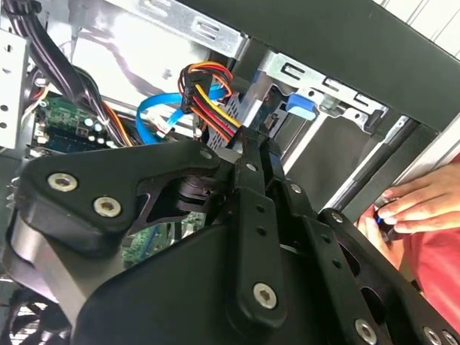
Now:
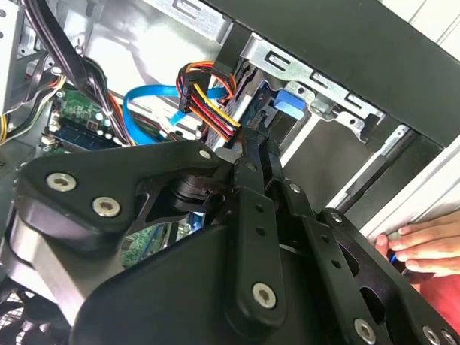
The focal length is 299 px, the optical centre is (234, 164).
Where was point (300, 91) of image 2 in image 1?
[310, 94]
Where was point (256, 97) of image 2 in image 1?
[265, 100]
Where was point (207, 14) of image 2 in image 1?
[226, 34]
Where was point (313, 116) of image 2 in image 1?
[321, 114]
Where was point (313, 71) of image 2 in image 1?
[325, 77]
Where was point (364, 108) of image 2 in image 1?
[371, 105]
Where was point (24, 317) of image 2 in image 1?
[41, 328]
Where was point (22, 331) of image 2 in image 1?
[42, 341]
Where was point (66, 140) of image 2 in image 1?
[56, 150]
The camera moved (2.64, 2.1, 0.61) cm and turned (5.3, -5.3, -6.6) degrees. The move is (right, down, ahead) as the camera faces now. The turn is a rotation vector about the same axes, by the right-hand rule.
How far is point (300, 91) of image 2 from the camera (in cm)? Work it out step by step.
Same point in image 1: (310, 94)
Lens distortion: small
Corrected for the turn = (310, 94) rotated by (-5.3, 5.3, 6.6) degrees = (345, 132)
Parallax in x = 345 - 300 = 45 px
Pixels from centre = 345 - 234 = 111 px
Depth = (focal length * move right - pixels from centre * move ahead) / parallax = (299 * 2.64 - 111 * 0.61) / 45 = (789.36 - 67.71) / 45 = 721.65 / 45 = 16.0 cm
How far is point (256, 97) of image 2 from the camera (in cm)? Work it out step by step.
Same point in image 1: (265, 100)
Lens distortion: small
Corrected for the turn = (265, 100) rotated by (-5.3, 5.3, 6.6) degrees = (298, 133)
Parallax in x = 298 - 256 = 42 px
Pixels from centre = 298 - 234 = 64 px
Depth = (focal length * move right - pixels from centre * move ahead) / parallax = (299 * 2.64 - 64 * 0.61) / 42 = (789.36 - 39.04) / 42 = 750.32 / 42 = 17.9 cm
